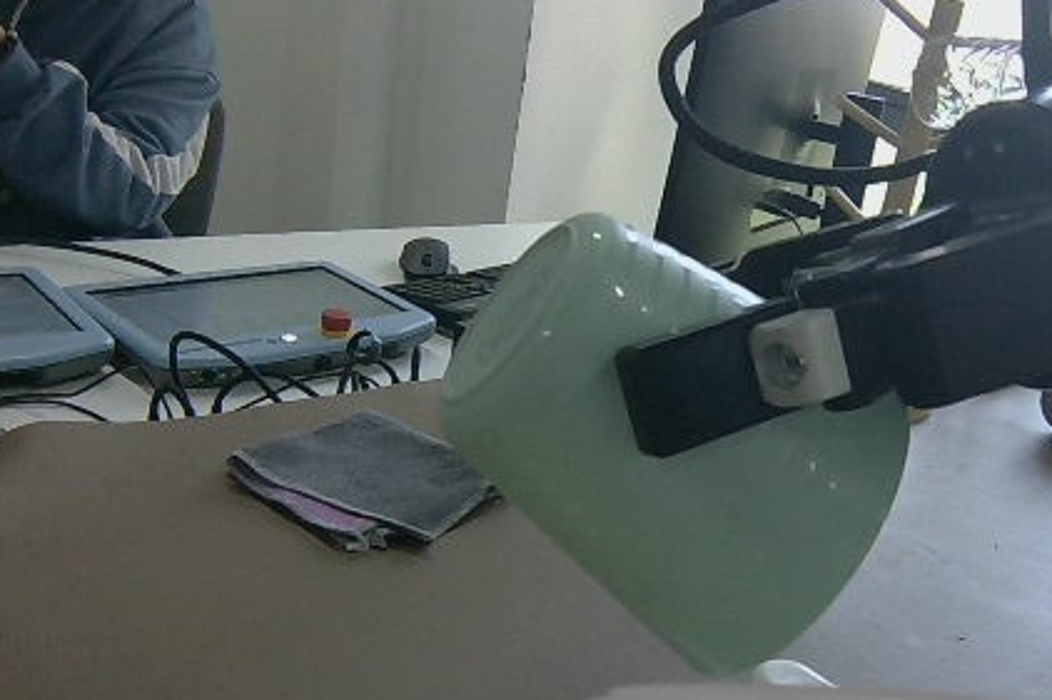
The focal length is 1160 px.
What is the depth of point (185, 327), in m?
1.120
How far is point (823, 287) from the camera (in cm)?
24.7
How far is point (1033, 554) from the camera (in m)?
0.801
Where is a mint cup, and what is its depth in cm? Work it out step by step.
Pixel: (726, 541)
Edges: (487, 306), (849, 572)
Apparent size = √((849 − 487)² + (572 − 306)²) = 449 px
Real size ≈ 10.9 cm
Depth = focal length × real size / apparent size = 1160 × 10.9 / 449 = 28.2 cm
